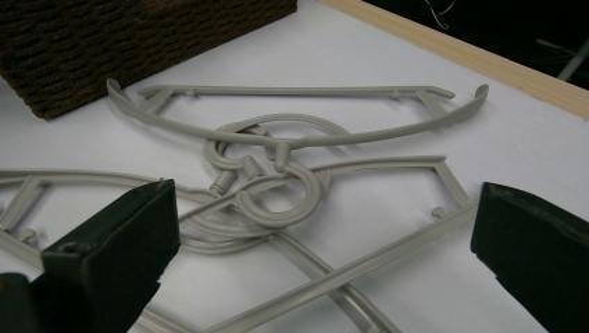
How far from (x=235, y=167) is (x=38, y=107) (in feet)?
0.733

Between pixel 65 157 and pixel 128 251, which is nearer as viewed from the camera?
pixel 128 251

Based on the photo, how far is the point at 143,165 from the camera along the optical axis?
0.945ft

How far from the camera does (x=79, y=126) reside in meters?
0.323

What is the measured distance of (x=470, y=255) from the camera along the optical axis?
0.229 meters

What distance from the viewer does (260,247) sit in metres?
0.235

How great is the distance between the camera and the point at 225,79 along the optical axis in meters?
0.373

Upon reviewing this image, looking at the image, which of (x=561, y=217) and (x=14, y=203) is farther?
(x=14, y=203)

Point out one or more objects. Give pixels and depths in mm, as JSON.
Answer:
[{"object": "basket", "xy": [139, 35], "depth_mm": 341}]

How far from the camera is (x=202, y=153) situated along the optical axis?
0.297 meters

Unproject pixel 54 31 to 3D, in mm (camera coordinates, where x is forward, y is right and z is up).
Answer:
(290, -231, 131)

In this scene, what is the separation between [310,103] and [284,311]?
220mm

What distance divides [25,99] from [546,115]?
0.543 meters

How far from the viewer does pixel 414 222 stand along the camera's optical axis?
247 millimetres

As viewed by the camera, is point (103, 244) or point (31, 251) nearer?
point (103, 244)

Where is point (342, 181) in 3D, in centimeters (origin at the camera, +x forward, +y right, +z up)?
(27.4, 4.4, -1.3)

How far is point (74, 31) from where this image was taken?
0.982ft

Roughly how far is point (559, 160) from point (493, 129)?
61 millimetres
